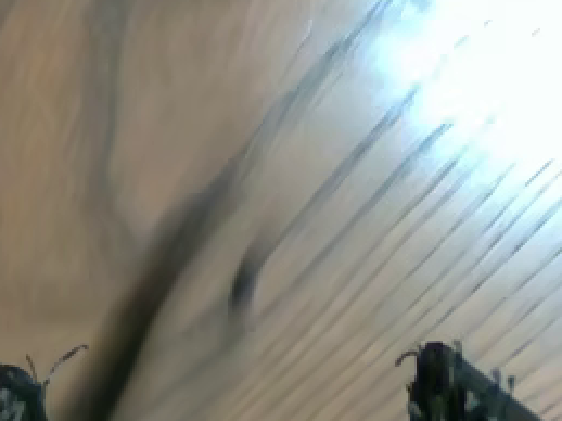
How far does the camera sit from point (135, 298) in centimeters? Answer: Approximately 20.2 cm
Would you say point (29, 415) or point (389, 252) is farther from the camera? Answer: Point (389, 252)
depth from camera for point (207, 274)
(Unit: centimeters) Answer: Approximately 19.4 cm
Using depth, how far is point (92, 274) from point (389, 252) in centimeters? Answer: Approximately 8.3 cm
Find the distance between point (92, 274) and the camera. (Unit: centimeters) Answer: Approximately 19.8 cm
